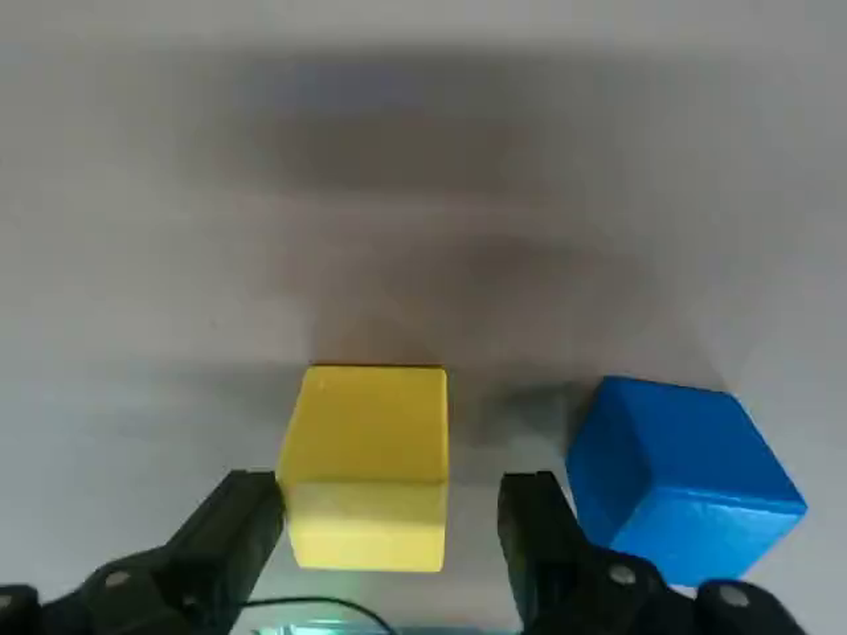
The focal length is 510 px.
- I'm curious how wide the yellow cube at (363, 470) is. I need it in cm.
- 4.6 centimetres.
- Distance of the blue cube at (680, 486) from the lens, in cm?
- 14.3 centimetres.
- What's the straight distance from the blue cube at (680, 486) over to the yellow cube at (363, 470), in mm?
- 89 millimetres.
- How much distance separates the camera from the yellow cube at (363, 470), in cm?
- 13.9 centimetres.
